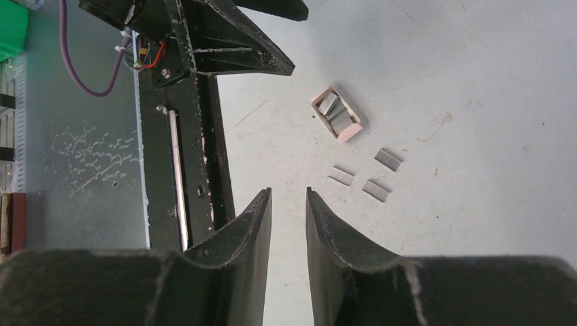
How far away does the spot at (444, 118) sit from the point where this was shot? 294 mm
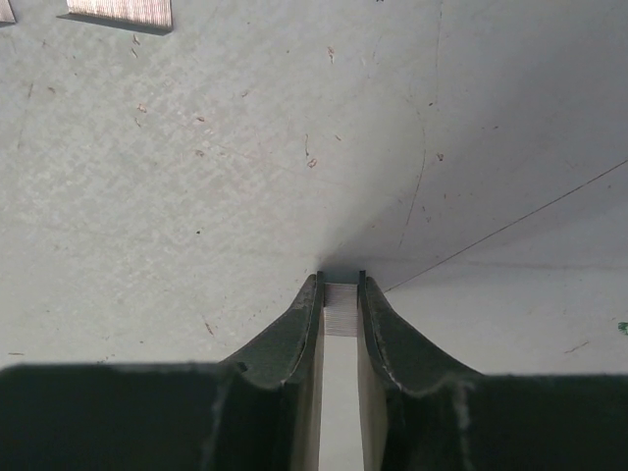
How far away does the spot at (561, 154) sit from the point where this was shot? 115 mm
